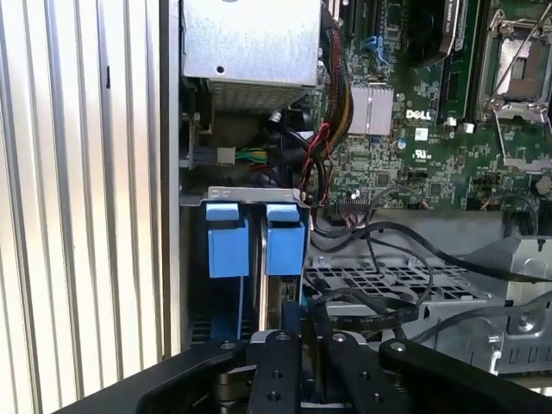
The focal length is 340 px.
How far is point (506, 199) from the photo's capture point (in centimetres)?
35.6

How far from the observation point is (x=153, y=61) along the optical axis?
0.305 metres

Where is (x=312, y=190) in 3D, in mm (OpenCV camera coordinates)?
(30, -17, 279)

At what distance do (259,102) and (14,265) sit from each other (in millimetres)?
270

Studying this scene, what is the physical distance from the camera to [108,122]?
305 millimetres

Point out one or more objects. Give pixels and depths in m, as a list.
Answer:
- grey cage [388,285]: 0.302 m
- green board [431,139]: 0.332 m
- disk [285,248]: 0.183 m
- ribbed metal table [87,172]: 0.308 m

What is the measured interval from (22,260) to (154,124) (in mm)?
172

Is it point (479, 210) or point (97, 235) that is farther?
point (479, 210)

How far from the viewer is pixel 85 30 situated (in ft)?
0.951

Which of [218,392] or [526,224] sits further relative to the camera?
[526,224]

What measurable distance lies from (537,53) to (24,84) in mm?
475

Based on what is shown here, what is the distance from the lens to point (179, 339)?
0.171 meters

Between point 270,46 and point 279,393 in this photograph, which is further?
point 270,46

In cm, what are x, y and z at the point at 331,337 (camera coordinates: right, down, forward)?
(1.9, 4.2, 11.3)

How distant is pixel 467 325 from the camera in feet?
0.799

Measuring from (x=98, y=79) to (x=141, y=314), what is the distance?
0.222m

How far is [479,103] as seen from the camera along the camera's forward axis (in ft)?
1.089

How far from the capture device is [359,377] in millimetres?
86
